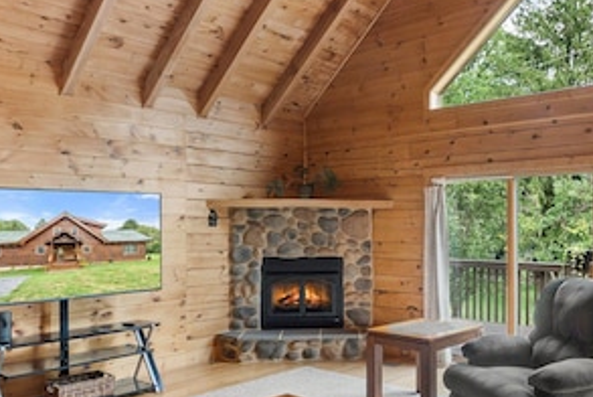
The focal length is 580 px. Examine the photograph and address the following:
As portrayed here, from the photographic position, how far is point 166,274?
5.74m

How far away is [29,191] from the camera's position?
470cm

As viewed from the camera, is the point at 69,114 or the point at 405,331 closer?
the point at 405,331

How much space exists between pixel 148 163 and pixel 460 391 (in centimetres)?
358

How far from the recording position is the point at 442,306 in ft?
17.8

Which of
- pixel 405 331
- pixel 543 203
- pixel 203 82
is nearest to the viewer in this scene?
pixel 405 331

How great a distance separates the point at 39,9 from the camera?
4774 millimetres

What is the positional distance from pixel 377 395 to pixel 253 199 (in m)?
2.63

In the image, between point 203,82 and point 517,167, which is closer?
point 517,167

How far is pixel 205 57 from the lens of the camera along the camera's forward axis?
5.70 meters

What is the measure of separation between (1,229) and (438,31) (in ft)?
13.2

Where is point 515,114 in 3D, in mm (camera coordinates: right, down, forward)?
(1950, -746, 4926)

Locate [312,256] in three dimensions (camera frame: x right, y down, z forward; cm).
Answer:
(21, 62, 617)

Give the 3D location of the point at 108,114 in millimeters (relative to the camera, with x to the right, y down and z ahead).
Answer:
(-1565, -702, 5463)

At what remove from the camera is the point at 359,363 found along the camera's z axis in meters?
5.53

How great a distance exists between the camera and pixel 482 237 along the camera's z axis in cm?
542

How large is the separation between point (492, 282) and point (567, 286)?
189 centimetres

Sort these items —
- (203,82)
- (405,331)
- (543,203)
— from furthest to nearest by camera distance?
(203,82) → (543,203) → (405,331)

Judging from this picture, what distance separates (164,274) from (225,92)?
6.30 feet

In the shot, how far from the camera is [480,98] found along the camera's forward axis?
17.4 ft

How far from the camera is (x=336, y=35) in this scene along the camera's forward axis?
608cm

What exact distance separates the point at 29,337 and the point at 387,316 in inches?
126
